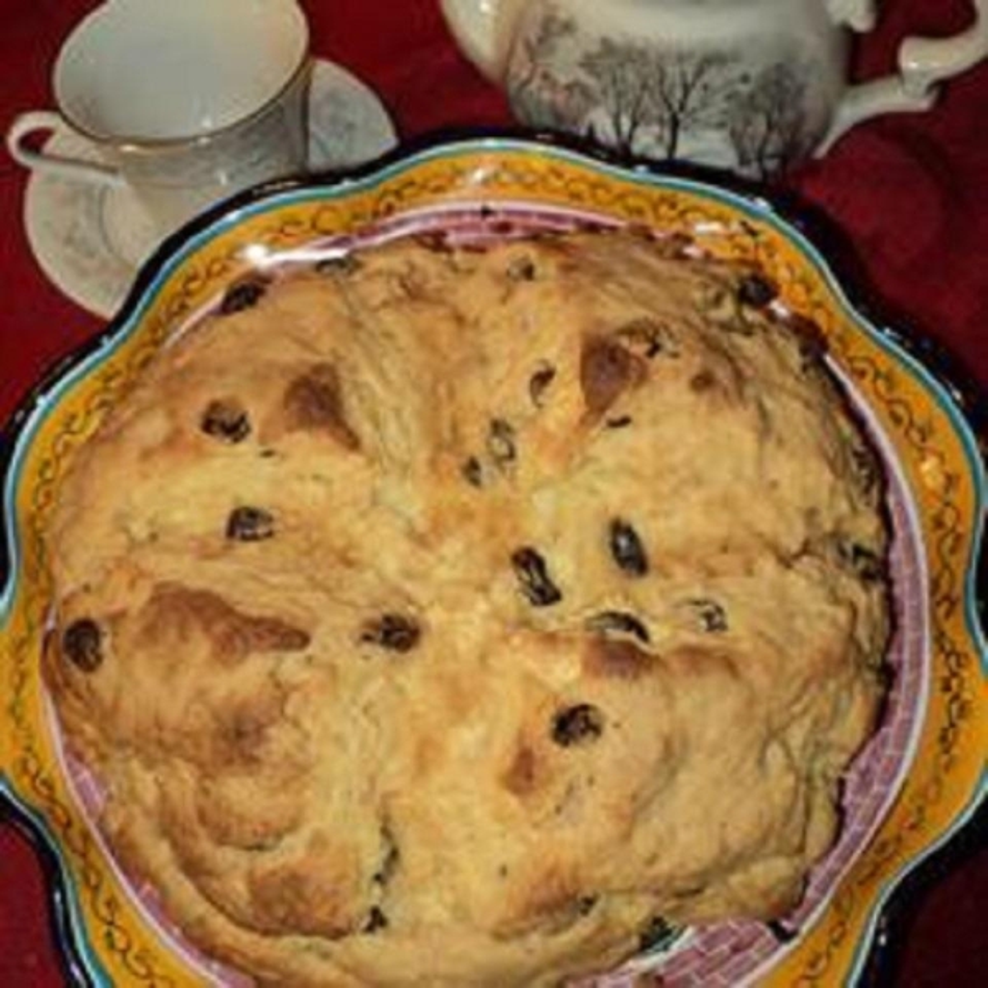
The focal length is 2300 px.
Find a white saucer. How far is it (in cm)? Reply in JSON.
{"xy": [121, 226], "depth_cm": 85.0}
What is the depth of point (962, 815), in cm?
62.0
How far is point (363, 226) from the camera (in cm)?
72.2
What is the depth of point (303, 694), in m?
0.609
